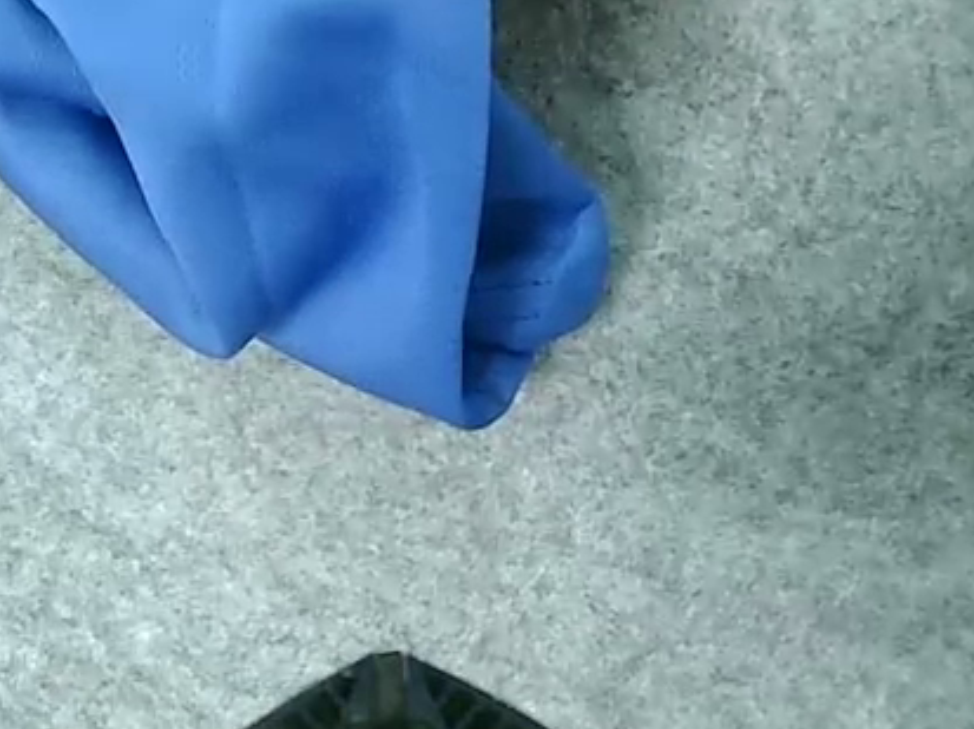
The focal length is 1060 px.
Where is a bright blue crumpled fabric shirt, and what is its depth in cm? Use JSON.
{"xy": [284, 147], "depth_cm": 16.9}
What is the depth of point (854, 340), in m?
0.226
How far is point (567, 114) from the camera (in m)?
0.222
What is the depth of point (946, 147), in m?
0.217
